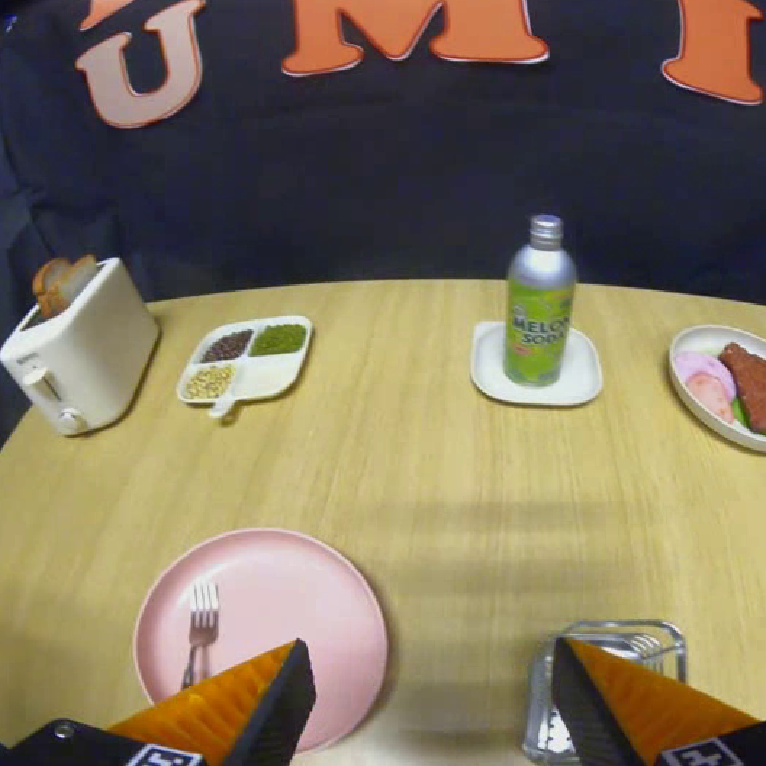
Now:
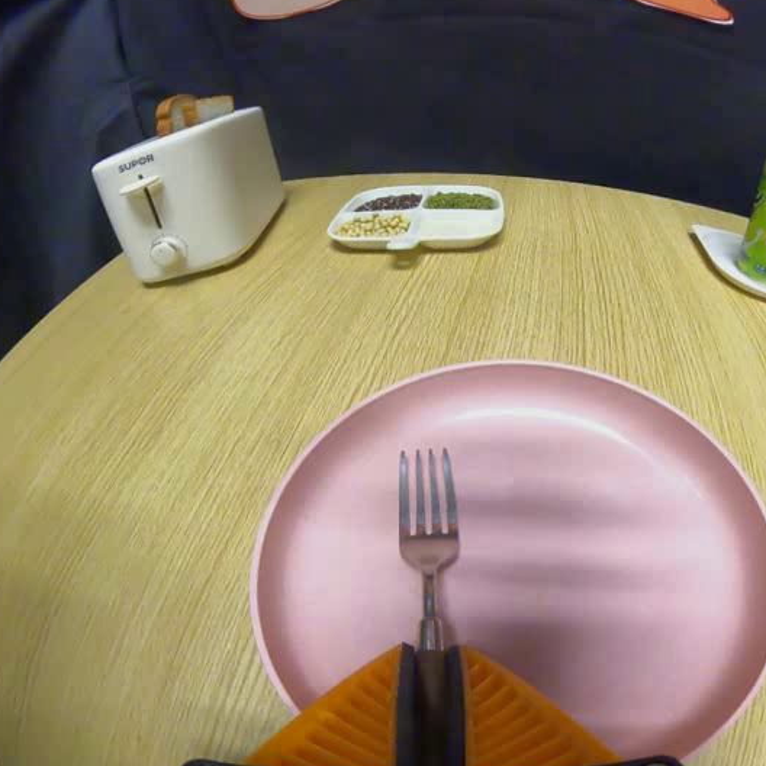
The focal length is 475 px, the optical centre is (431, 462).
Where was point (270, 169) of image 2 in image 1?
[139, 313]
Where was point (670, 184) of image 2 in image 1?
[490, 259]
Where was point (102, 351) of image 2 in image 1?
[45, 497]
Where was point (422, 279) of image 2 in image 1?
[237, 434]
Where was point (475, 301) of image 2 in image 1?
[266, 455]
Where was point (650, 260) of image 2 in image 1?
[417, 381]
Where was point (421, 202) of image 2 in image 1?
[249, 344]
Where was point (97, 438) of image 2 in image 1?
[55, 568]
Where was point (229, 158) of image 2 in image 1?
[97, 336]
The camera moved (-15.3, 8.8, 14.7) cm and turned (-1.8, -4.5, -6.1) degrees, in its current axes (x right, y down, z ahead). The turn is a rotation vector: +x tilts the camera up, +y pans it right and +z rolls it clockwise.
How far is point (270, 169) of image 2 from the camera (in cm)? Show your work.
Match in image 1: (139, 313)
Lens distortion: too large to triangulate
Estimated depth: about 38.5 cm
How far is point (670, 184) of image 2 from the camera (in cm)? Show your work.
Match in image 1: (490, 259)
Lens distortion: too large to triangulate
Estimated depth: about 48.7 cm
